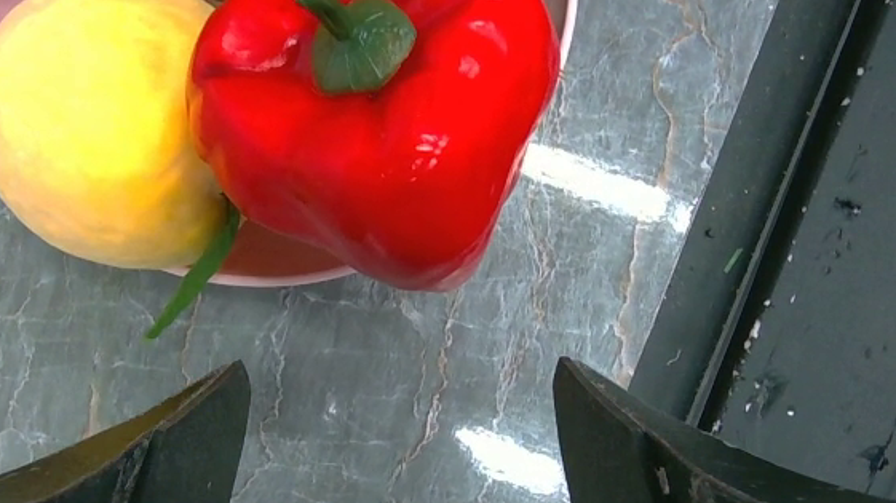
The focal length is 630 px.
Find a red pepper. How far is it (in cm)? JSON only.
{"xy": [371, 90], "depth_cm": 11.5}
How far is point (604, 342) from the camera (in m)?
0.230
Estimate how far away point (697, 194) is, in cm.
22.8
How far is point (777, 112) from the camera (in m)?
0.237
